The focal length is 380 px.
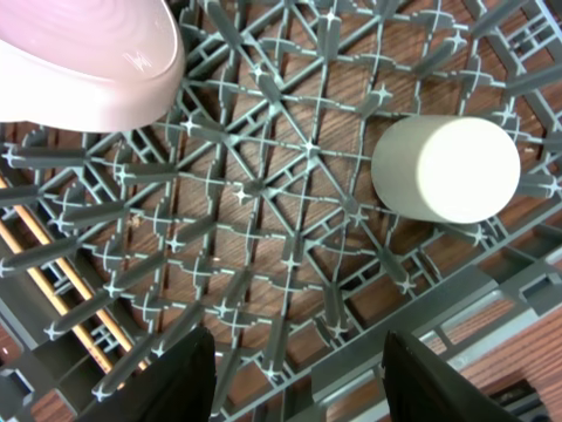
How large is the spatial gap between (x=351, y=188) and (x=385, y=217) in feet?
0.126

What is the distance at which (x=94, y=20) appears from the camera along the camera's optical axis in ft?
0.671

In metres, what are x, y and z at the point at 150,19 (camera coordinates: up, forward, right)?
(0.122, 0.244, -0.083)

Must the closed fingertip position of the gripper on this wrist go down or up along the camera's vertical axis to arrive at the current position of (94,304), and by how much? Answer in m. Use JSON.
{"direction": "down", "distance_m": 0.035}

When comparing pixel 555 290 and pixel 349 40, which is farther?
pixel 349 40

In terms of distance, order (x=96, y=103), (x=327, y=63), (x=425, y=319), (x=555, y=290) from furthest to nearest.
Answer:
(x=327, y=63)
(x=425, y=319)
(x=555, y=290)
(x=96, y=103)

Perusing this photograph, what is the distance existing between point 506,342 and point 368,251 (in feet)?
0.493

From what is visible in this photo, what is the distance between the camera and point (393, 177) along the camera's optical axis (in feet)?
0.822

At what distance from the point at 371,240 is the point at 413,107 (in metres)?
0.114

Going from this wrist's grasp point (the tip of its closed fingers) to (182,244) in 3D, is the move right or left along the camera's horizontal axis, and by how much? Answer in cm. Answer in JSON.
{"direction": "left", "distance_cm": 8.3}

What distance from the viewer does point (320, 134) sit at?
31.6cm

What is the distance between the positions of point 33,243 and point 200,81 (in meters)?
0.206

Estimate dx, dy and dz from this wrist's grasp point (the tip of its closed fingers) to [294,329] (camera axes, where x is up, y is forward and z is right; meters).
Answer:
(-0.069, 0.236, 0.008)

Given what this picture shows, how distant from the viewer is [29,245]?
1.124 feet

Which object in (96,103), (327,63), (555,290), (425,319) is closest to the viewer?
(96,103)

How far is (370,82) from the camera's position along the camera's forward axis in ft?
0.994

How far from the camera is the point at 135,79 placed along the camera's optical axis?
20.6 centimetres

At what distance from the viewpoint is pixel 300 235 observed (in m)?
0.323

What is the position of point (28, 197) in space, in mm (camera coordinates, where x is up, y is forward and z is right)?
(11, 313, -203)

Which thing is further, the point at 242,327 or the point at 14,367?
the point at 242,327

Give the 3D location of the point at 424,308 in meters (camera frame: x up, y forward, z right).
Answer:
(-0.074, 0.283, 0.109)

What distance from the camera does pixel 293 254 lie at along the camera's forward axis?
32.2 cm

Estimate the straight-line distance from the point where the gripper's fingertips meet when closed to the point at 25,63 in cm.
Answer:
16.5

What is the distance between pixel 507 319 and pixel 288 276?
16.7 centimetres

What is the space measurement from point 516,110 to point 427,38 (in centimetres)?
9.5

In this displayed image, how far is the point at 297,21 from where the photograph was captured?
306mm
